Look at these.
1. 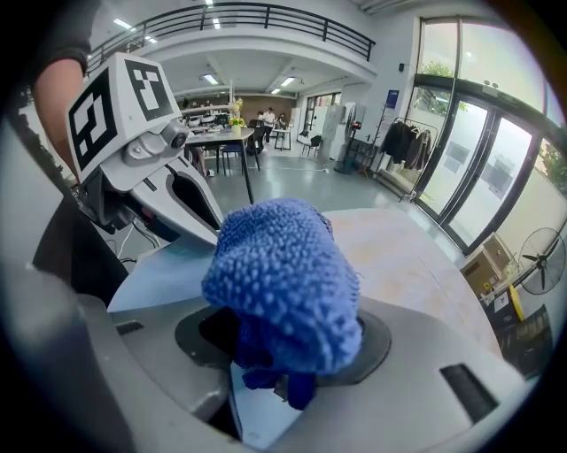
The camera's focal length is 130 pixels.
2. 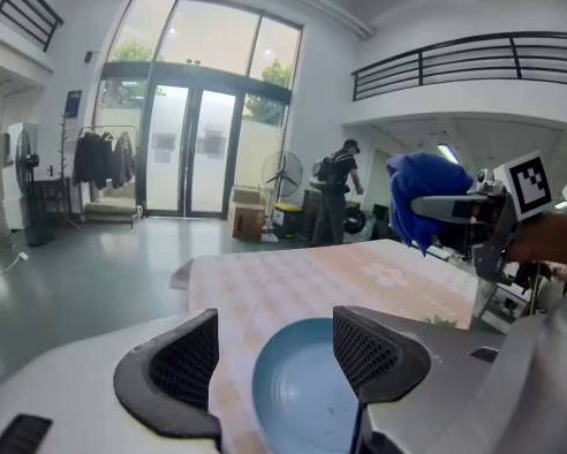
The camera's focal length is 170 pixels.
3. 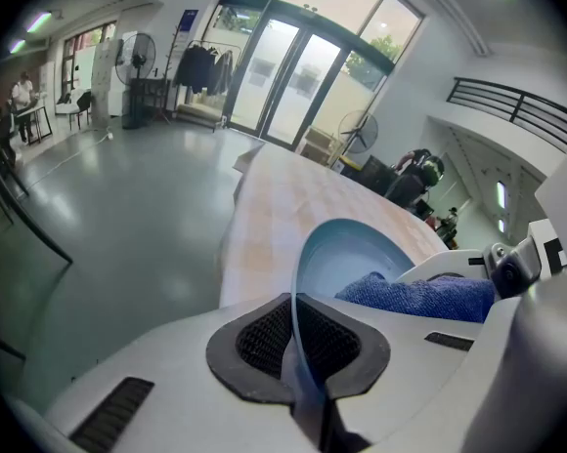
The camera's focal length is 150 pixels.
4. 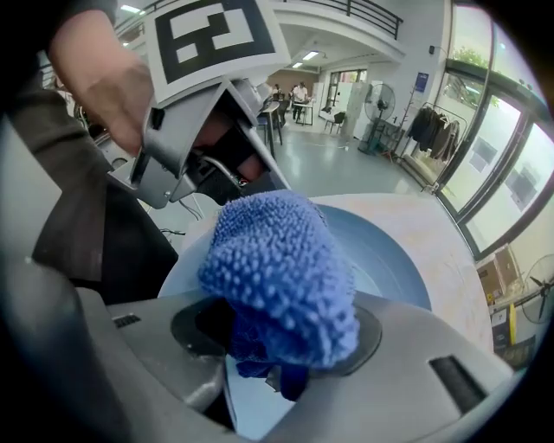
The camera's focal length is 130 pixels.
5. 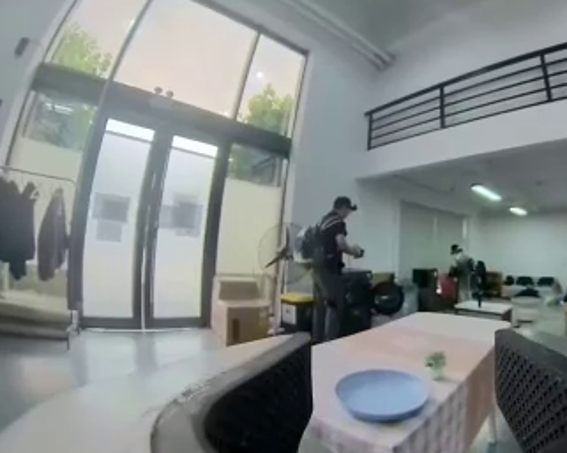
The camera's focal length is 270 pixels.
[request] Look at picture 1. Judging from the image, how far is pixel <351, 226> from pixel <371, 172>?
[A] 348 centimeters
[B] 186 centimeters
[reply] [A] 348 centimeters
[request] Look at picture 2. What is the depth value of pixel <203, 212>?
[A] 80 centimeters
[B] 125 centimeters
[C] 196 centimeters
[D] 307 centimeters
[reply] [D] 307 centimeters
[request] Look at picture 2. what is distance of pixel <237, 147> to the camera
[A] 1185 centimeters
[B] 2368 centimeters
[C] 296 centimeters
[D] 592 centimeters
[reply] [C] 296 centimeters
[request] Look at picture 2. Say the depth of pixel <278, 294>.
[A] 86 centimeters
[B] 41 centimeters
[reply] [B] 41 centimeters
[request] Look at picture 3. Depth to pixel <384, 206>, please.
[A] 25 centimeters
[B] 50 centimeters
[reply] [B] 50 centimeters
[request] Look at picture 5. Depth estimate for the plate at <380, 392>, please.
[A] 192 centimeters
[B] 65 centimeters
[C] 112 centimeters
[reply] [B] 65 centimeters
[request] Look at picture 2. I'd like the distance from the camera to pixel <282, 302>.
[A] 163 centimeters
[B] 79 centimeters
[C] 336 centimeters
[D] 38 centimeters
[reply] [D] 38 centimeters
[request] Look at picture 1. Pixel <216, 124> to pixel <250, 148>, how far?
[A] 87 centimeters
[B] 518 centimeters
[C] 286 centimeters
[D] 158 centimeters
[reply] [A] 87 centimeters
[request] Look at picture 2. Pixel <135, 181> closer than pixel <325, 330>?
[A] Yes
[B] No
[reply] [B] No
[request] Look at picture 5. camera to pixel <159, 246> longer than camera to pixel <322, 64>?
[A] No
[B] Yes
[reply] [A] No
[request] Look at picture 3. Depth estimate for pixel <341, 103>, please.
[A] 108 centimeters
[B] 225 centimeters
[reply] [B] 225 centimeters
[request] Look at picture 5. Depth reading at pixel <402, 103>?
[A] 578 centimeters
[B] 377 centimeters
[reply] [B] 377 centimeters
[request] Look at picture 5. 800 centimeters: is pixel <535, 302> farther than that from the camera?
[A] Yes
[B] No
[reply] [B] No
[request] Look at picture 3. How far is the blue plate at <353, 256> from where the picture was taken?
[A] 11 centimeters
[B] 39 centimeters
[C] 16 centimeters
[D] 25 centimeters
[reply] [C] 16 centimeters
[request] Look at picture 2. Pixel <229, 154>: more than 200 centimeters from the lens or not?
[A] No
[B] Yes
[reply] [B] Yes
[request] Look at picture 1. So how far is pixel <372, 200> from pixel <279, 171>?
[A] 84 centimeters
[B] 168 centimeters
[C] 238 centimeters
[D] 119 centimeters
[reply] [B] 168 centimeters
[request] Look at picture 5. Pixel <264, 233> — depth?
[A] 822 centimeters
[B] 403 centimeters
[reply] [B] 403 centimeters
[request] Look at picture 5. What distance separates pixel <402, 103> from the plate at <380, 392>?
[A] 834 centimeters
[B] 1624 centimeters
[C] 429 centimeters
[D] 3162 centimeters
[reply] [C] 429 centimeters
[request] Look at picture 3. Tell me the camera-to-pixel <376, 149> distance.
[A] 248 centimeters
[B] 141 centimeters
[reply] [A] 248 centimeters
